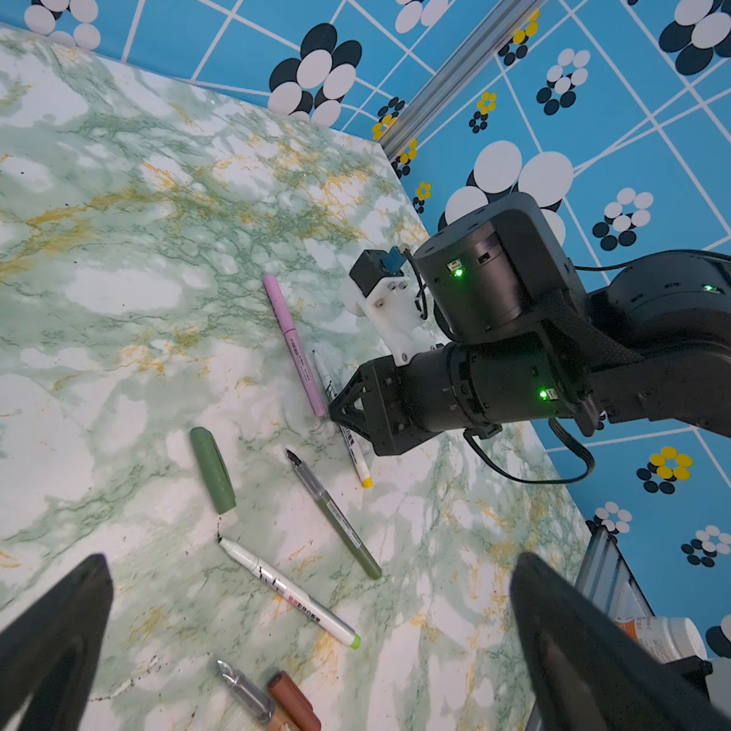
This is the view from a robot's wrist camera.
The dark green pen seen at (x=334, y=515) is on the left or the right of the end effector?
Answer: right
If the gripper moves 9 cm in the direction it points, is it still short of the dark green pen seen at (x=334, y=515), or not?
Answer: yes
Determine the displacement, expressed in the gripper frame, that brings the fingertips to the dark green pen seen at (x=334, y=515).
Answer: 2.3 cm right / 18.1 cm down / 17.5 cm forward
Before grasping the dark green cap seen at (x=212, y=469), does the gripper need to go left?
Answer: yes
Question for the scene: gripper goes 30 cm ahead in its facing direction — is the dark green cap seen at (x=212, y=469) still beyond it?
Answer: no
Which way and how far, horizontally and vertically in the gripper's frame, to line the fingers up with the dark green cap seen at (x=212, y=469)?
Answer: 6.4 cm left / 11.5 cm down
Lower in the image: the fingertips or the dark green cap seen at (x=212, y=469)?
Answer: the fingertips
